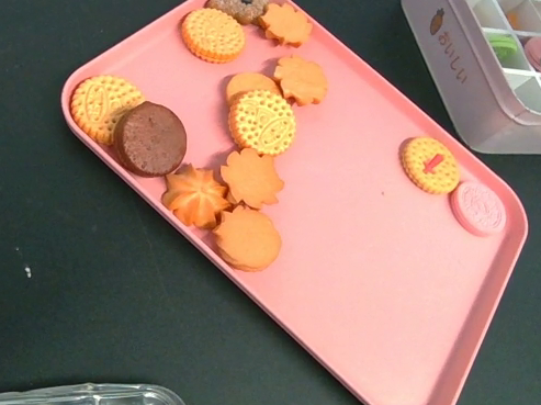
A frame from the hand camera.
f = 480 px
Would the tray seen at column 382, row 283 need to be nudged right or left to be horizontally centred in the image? left
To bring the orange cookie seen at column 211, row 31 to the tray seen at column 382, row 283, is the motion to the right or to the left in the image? right
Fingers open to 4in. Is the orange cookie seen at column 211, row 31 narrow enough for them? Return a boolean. true
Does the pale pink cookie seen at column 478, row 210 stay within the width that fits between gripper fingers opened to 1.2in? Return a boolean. false
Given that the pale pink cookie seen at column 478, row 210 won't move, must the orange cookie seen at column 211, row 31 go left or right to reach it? right
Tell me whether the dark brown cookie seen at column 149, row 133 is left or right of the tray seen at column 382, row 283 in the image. left
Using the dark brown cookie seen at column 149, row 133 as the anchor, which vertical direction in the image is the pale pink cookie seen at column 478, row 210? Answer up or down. down
